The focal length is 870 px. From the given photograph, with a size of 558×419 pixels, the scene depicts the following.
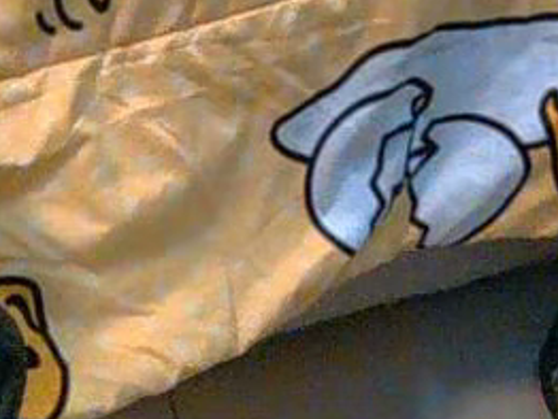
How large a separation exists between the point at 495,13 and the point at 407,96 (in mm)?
76

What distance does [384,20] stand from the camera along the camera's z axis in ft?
1.800

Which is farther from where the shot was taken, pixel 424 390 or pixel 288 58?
pixel 424 390

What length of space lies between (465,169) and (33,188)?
307 mm

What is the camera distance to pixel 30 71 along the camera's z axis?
1.619 feet

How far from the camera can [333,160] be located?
0.594 m

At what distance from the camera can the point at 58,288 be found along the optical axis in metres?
0.520

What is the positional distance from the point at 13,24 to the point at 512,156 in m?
0.349

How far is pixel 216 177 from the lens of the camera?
542 millimetres

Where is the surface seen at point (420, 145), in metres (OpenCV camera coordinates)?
(0.099, -0.044, 0.627)

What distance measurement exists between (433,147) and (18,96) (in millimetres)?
295

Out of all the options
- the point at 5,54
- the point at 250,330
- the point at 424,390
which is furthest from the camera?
the point at 424,390

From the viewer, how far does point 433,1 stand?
553 mm

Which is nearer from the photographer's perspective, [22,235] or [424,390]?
[22,235]

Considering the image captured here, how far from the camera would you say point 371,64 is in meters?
0.567

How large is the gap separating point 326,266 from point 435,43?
16.3cm

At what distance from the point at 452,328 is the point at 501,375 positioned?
0.225 ft

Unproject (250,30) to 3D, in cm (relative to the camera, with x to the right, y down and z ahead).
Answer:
(-1.8, -10.5, 52.5)

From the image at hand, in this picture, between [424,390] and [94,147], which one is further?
[424,390]

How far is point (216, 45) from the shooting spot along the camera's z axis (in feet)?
1.713

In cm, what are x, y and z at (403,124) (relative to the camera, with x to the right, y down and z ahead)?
(8.5, -5.8, 61.3)

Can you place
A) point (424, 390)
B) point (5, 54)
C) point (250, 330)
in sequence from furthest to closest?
point (424, 390)
point (250, 330)
point (5, 54)

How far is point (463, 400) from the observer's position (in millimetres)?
860
